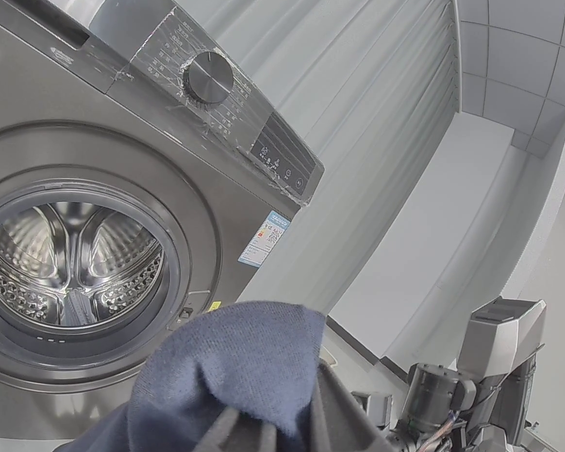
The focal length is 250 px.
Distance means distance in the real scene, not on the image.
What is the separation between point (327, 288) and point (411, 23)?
209.8cm

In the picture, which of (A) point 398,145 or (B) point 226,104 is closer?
(B) point 226,104

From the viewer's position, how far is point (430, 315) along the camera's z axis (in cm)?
219.9

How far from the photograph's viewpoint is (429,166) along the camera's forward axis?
2508mm

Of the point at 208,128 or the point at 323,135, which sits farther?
the point at 323,135

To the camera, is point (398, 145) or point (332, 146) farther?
point (398, 145)

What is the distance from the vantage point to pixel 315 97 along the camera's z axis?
3.453 ft

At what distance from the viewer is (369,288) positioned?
2.43 m

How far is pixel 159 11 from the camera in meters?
0.19

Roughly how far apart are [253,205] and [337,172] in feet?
3.63

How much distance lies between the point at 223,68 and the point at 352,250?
197.5 cm

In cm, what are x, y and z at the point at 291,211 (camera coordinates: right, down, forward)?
(1.7, -2.8, 48.0)

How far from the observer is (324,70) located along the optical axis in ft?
3.29

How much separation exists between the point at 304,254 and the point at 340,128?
781 mm

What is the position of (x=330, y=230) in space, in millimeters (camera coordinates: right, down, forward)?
(318, 29, 1665)

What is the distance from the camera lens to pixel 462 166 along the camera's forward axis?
92.78 inches

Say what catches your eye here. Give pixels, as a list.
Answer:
- cloth (229, 366)

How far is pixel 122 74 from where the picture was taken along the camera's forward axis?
0.20 meters
